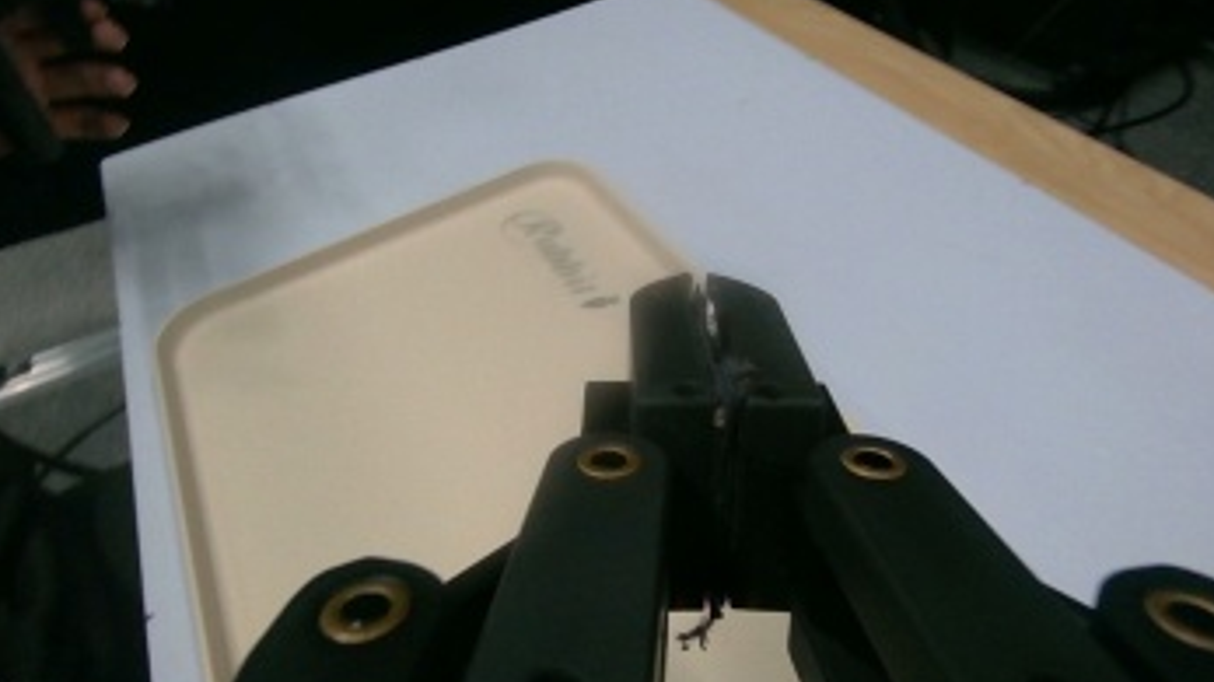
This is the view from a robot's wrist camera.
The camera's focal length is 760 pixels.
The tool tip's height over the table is 204 millimetres.
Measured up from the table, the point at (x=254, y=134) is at 0 millimetres.
